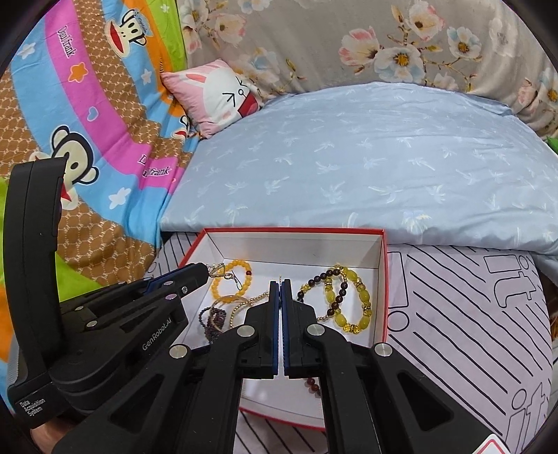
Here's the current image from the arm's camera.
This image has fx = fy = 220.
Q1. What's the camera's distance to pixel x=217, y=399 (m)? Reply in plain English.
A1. Roughly 0.045 metres from the viewpoint.

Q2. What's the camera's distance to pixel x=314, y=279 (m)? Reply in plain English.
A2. Roughly 0.246 metres from the viewpoint.

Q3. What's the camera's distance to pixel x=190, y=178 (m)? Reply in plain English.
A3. Roughly 0.495 metres from the viewpoint.

